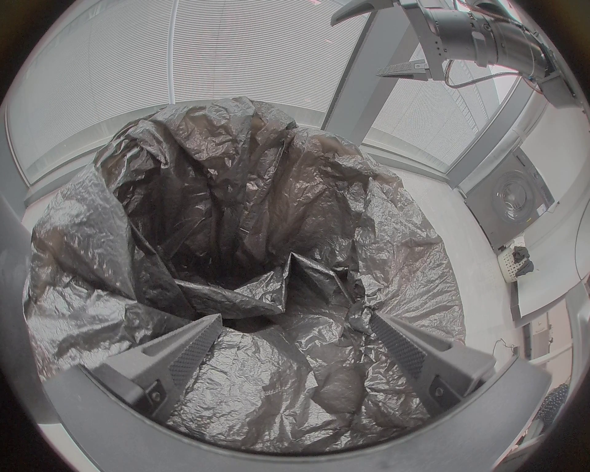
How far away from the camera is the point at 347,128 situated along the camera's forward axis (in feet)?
1.458

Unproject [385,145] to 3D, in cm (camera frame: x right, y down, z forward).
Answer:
(49.1, -49.2, 71.9)

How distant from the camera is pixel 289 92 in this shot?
415mm

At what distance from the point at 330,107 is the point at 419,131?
62.2 centimetres

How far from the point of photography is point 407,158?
82.3cm

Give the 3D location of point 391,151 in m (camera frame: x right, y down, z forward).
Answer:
(0.552, -0.490, 0.756)

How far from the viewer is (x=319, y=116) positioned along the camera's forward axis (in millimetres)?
516

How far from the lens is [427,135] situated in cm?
68.6

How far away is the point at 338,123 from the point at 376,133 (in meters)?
0.311

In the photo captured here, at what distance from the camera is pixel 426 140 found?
28.46 inches

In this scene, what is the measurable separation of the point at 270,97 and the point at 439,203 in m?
1.038

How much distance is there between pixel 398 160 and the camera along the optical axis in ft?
2.408

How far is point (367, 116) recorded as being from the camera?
0.391 m

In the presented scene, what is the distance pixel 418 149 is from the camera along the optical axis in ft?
2.584

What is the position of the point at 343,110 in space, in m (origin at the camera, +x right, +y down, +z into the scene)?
(0.163, -0.423, 0.435)
